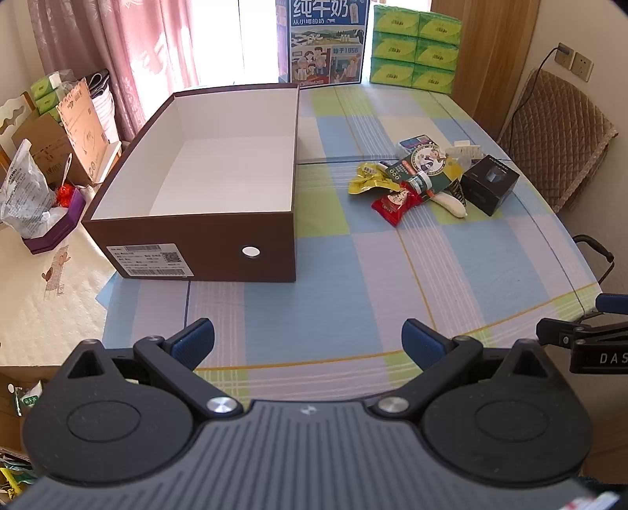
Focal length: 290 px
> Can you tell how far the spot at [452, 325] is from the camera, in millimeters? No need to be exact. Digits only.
319
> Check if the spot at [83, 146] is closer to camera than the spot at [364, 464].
no
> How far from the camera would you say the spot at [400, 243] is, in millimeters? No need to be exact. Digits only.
391
